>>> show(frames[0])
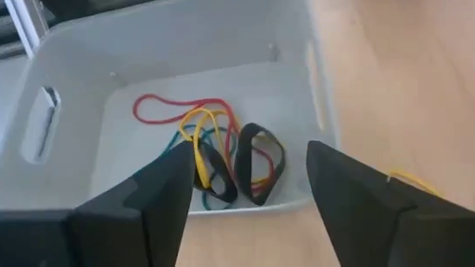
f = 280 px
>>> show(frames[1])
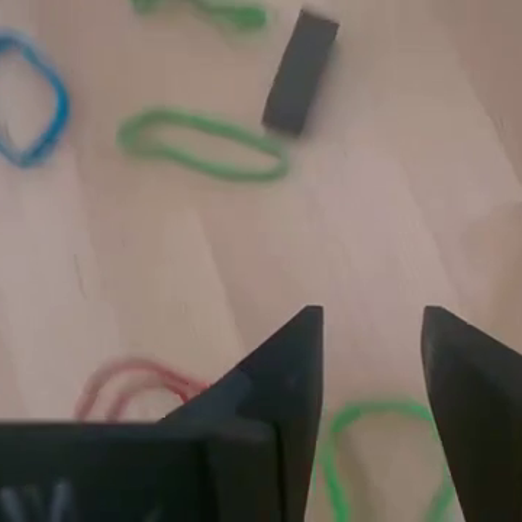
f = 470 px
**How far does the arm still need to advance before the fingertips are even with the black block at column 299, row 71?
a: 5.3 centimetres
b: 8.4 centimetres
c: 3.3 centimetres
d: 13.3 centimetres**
d

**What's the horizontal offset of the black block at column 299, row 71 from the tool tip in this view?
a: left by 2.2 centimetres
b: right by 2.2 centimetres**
a

